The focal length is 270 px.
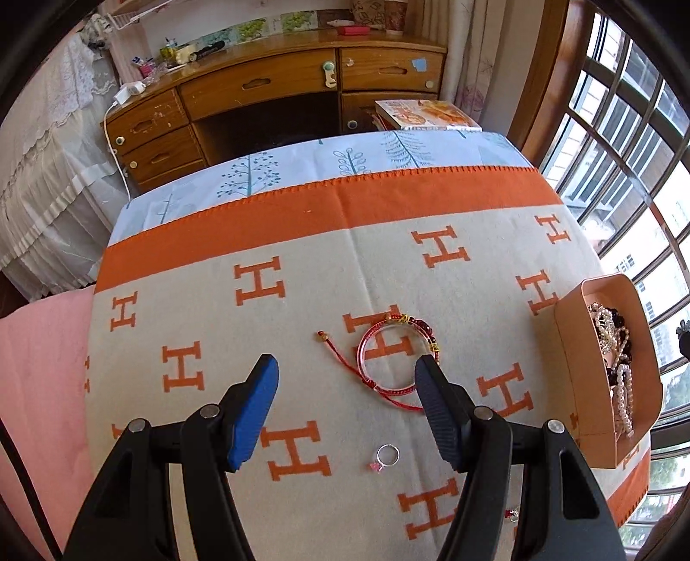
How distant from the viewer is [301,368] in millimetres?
196

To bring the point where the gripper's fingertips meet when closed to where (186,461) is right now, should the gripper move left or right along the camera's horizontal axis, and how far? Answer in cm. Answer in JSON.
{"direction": "left", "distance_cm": 4.2}

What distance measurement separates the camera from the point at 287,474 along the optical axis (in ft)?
0.525

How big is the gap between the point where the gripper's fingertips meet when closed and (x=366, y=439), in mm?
83

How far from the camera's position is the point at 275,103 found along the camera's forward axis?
26.65 inches

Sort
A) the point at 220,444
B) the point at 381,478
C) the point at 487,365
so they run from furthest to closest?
the point at 487,365 > the point at 381,478 > the point at 220,444

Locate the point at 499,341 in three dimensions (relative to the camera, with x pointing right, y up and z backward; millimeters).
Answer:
(134, -41, -197)

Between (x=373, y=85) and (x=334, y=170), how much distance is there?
616mm

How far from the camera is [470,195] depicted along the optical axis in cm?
27.2

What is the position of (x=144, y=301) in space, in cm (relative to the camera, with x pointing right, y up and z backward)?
(-21.5, -0.9, -22.7)

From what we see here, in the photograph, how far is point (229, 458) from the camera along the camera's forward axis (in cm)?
6.0

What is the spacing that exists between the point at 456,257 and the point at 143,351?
31.9cm

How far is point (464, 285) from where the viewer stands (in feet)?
0.727

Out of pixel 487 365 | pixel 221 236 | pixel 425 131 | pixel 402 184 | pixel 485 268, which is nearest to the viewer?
pixel 487 365

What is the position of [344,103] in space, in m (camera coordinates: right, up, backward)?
(0.004, 0.605, -0.693)

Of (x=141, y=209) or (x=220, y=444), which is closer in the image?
(x=220, y=444)

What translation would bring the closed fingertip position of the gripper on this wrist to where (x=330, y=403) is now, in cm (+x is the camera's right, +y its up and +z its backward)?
(-0.9, -4.6, -5.3)

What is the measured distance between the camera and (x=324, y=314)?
215 mm

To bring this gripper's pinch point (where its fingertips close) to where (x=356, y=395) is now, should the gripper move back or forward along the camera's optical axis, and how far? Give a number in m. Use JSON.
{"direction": "forward", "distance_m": 0.055}

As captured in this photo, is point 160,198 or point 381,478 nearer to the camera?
point 381,478

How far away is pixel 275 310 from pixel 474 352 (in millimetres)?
170

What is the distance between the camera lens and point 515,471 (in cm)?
14.6

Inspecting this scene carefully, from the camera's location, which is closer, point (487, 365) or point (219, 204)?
point (487, 365)

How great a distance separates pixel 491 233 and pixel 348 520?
29.7 cm

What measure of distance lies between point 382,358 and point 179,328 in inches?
7.28

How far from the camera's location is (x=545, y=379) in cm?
17.8

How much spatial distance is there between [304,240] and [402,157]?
178mm
